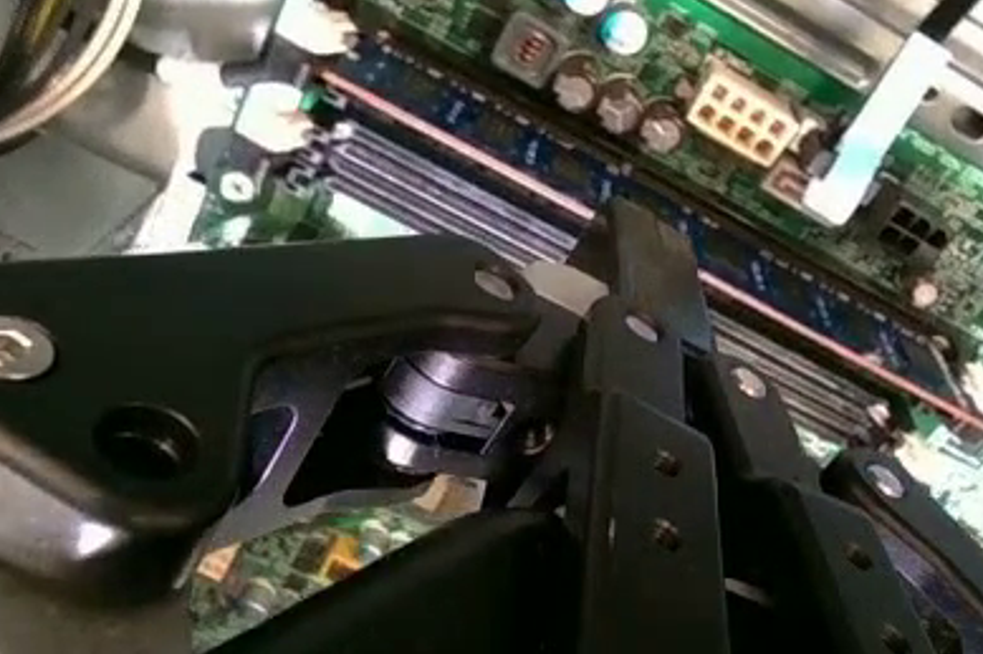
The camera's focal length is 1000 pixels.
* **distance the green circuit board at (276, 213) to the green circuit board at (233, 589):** 111 millimetres
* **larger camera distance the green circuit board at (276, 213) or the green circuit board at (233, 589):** the green circuit board at (233, 589)
